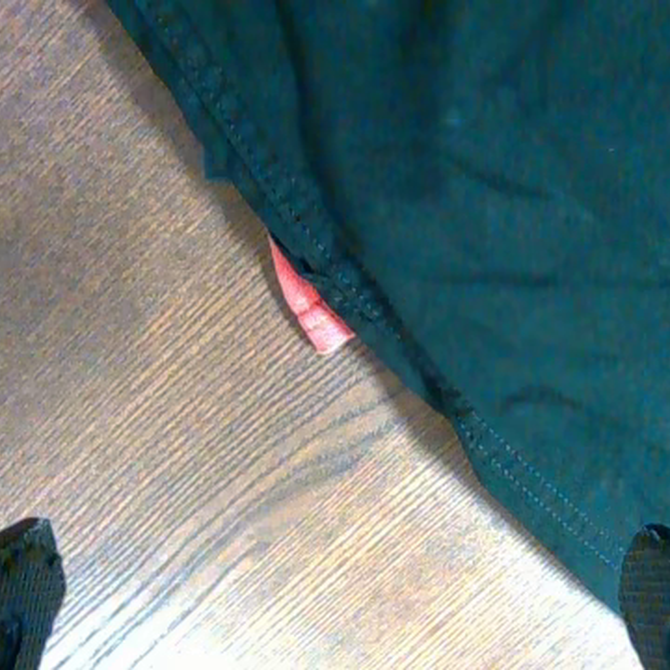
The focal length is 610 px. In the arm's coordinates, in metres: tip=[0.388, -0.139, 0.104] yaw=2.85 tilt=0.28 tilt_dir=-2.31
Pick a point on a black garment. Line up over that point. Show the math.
Black garment: pixel (644, 224)
Going straight down, the gripper lands at: (301, 376)
Offset right in the image ≈ 0.118 m
Offset up in the image ≈ 0.052 m
Image right, in the arm's axes = (cos(yaw), sin(yaw)) = (cos(2.85), sin(2.85)) = (-0.958, 0.287)
Image up, in the arm's axes = (-sin(yaw), cos(yaw)) = (-0.287, -0.958)
Move = offset right · image right + offset up · image up = 0.118 · (-0.958, 0.287) + 0.052 · (-0.287, -0.958) = (-0.128, -0.016) m
New position = tip + move = (0.388, -0.139) + (-0.128, -0.016) = (0.260, -0.155) m
Distance to move = √((-0.128)² + (-0.016)²) = 0.129 m
Lined up to begin with (within 0.02 m)? 0.129 ≥ 0.02, so no
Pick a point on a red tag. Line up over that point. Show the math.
Red tag: pixel (311, 308)
Going straight down, the gripper lands at: (301, 376)
Offset right in the image ≈ 0.003 m
Offset up in the image ≈ 0.025 m
Image right, in the arm's axes = (cos(yaw), sin(yaw)) = (cos(2.85), sin(2.85)) = (-0.958, 0.287)
Image up, in the arm's axes = (-sin(yaw), cos(yaw)) = (-0.287, -0.958)
Move = offset right · image right + offset up · image up = 0.003 · (-0.958, 0.287) + 0.025 · (-0.287, -0.958) = (-0.010, -0.023) m
New position = tip + move = (0.388, -0.139) + (-0.010, -0.023) = (0.378, -0.162) m
Distance to move = √((-0.010)² + (-0.023)²) = 0.025 m
Lined up to begin with (within 0.02 m)? 0.025 ≥ 0.02, so no
